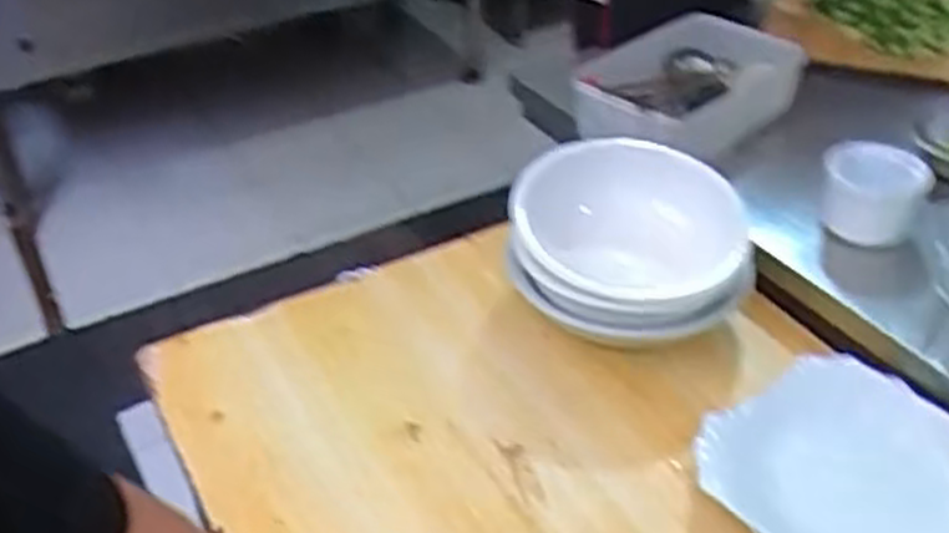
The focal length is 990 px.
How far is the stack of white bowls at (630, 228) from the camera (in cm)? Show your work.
Opposite edges: (506, 248), (752, 248)
Physical size ≈ 24.8 cm
Size in the image = 752 - 506 = 246 px
Distance = focal length × physical size / size in the image = 990 × 24.8 / 246 = 99.8 cm
